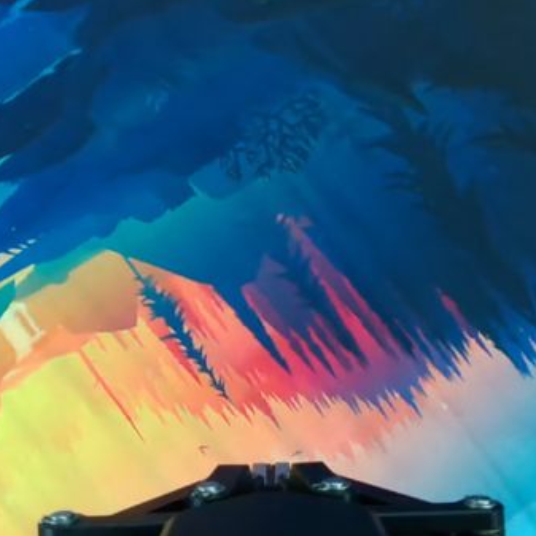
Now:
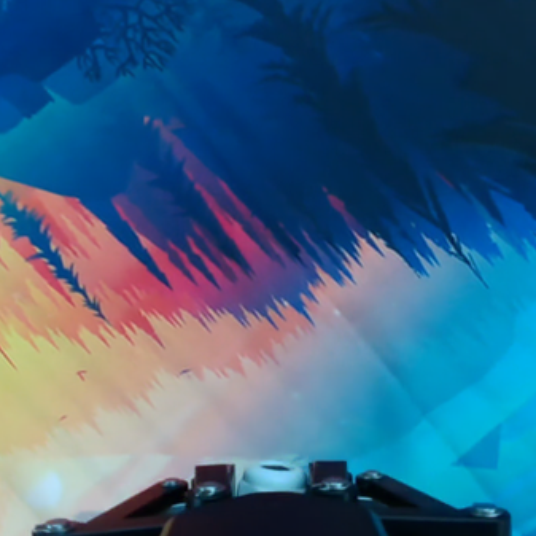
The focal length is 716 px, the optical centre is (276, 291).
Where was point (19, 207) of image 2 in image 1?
[158, 290]
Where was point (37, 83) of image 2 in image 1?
[182, 179]
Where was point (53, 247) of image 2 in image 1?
[185, 329]
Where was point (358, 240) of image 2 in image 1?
[468, 340]
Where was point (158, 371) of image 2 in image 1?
[274, 451]
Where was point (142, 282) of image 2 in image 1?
[264, 366]
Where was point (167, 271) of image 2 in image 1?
[288, 357]
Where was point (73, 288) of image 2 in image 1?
[201, 368]
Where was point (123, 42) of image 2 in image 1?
[263, 146]
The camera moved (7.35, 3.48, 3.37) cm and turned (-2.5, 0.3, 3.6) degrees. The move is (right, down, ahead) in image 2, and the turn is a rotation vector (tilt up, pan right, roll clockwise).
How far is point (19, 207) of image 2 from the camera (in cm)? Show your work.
Match in image 1: (158, 290)
Lens distortion: small
Corrected for the turn = (158, 290) rotated by (2.5, -0.3, -3.6) degrees = (153, 266)
Shift in x = 153 - 19 = 134 px
Pixels from centre = 153 - 276 = -123 px
Depth = (focal length * move right - pixels from centre * move ahead) / shift = (716 * 7.35 - (-123) * 3.37) / 134 = (5262.6 - (-414.51)) / 134 = 5677.11 / 134 = 42.4 cm
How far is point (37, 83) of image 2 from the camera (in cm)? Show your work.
Match in image 1: (182, 179)
Lens distortion: small
Corrected for the turn = (182, 179) rotated by (2.5, -0.3, -3.6) degrees = (170, 153)
Shift in x = 170 - 37 = 133 px
Pixels from centre = 170 - 276 = -106 px
Depth = (focal length * move right - pixels from centre * move ahead) / shift = (716 * 7.35 - (-106) * 3.37) / 133 = (5262.6 - (-357.22)) / 133 = 5619.82 / 133 = 42.3 cm
